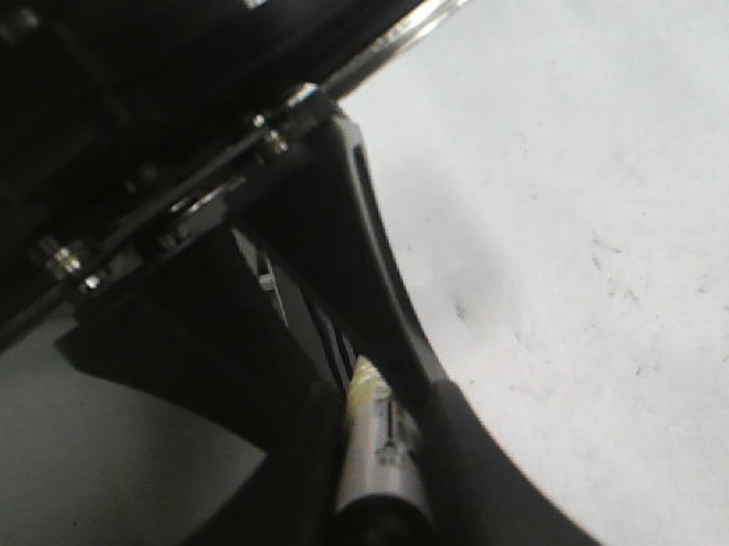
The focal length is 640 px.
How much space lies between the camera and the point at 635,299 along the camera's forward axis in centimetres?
22.1

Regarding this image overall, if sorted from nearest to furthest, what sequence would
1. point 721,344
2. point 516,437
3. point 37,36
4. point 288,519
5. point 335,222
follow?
1. point 288,519
2. point 37,36
3. point 335,222
4. point 721,344
5. point 516,437

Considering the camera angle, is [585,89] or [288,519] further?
[585,89]

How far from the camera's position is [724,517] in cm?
18.6

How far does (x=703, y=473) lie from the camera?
0.19 m

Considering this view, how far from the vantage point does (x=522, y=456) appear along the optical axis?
0.751 feet

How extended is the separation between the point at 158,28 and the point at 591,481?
7.34 inches

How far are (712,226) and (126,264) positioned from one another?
0.18m

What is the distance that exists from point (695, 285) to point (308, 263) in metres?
0.15

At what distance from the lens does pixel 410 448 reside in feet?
0.33

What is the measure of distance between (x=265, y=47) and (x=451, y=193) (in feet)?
0.61

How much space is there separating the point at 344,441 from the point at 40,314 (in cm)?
8.0

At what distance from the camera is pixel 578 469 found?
216mm

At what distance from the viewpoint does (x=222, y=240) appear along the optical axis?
13.0 centimetres

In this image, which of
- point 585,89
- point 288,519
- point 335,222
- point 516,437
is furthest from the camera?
point 585,89

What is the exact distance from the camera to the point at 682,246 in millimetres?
216

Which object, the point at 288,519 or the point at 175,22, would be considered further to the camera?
the point at 175,22

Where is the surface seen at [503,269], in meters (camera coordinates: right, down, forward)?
(0.056, -0.001, 0.257)

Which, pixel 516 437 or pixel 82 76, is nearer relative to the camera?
pixel 82 76

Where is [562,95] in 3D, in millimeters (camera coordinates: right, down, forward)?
(83, -75, 266)

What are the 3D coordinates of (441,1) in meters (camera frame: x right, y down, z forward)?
(0.014, -0.048, 0.113)

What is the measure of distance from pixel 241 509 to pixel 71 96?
68 mm

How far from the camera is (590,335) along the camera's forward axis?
0.743 ft
